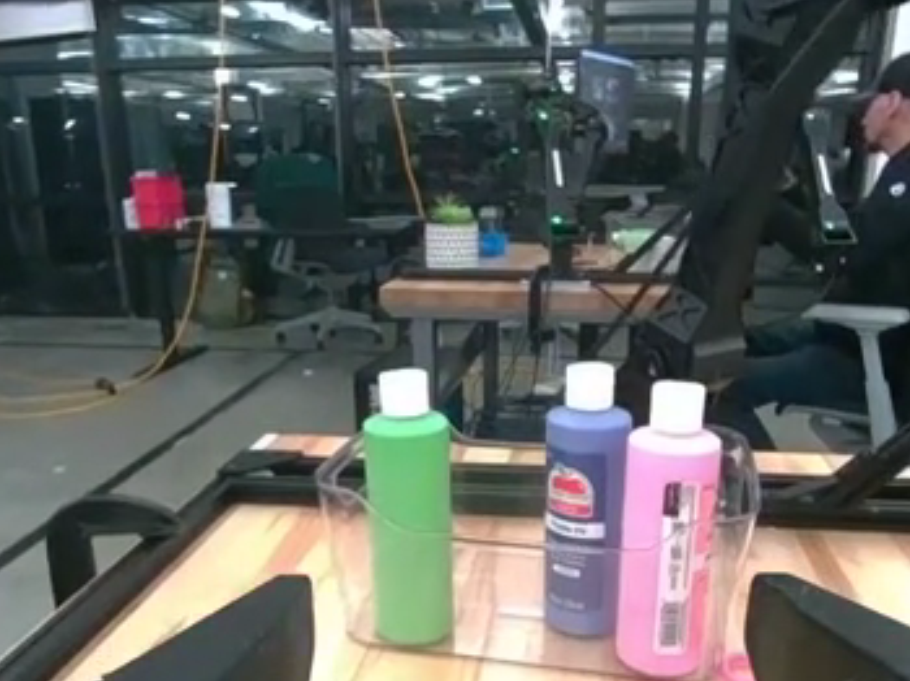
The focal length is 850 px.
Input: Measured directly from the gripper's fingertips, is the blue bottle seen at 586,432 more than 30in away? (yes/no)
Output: No
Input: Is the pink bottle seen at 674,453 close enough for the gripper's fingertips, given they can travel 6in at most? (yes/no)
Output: No
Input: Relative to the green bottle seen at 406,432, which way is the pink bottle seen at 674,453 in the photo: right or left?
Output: Right
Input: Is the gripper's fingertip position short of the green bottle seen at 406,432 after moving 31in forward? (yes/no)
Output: No
